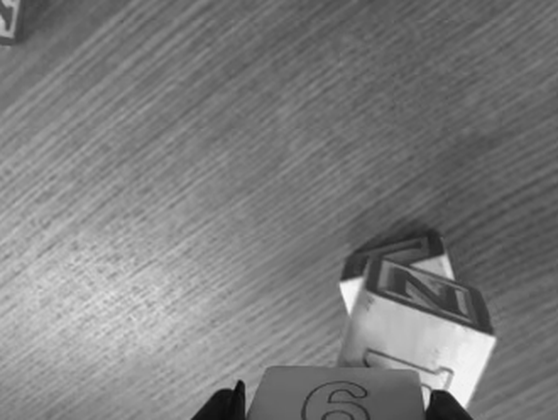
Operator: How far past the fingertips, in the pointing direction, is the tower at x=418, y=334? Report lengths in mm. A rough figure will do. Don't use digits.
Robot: twenty-four millimetres
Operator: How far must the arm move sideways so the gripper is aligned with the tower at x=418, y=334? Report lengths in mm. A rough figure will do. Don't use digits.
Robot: right: eighteen millimetres
